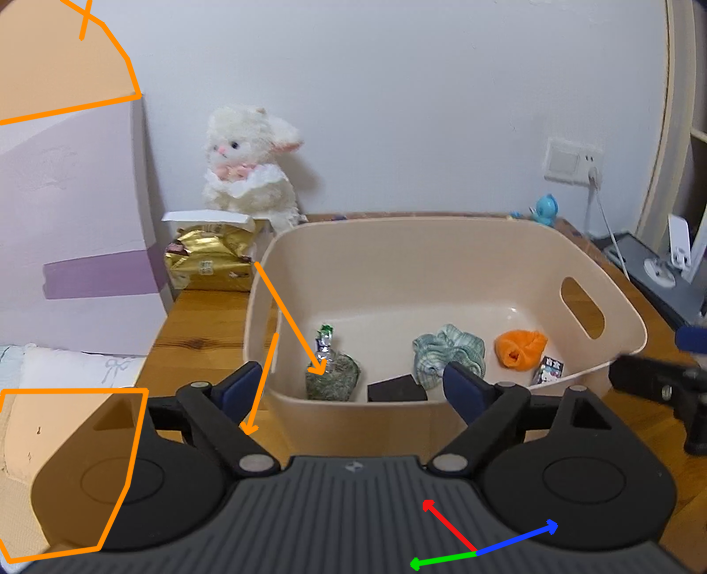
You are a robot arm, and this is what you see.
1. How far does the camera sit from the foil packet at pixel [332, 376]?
0.269 metres
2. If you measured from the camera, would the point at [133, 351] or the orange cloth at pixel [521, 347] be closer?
the orange cloth at pixel [521, 347]
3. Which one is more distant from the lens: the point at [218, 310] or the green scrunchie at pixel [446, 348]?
the point at [218, 310]
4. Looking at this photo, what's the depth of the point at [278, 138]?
0.440 metres
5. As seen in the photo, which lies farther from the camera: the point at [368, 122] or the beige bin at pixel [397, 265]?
the point at [368, 122]
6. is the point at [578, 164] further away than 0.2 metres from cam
yes
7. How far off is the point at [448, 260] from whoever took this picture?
0.335 metres
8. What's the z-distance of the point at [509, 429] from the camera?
0.074 metres
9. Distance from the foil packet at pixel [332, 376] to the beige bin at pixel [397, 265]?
0.132 metres
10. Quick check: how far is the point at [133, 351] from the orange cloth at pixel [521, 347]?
0.742 metres
